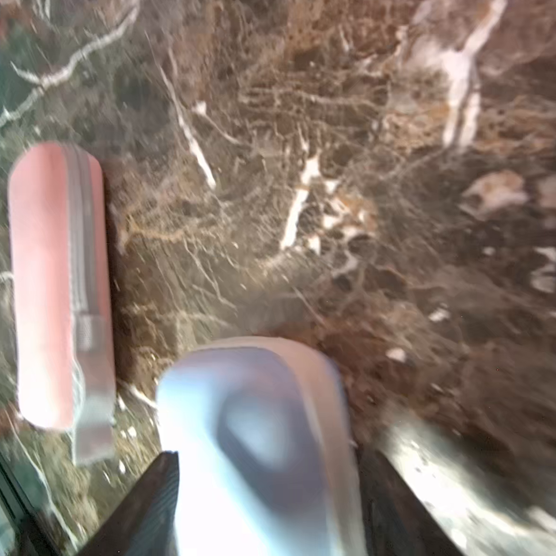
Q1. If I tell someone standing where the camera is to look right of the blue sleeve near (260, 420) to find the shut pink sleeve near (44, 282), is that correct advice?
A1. No.

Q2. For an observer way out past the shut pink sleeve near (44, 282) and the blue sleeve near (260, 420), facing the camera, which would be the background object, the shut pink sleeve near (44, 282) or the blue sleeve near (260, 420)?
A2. The blue sleeve.

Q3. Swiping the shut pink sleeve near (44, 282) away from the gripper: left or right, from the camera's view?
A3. Left.

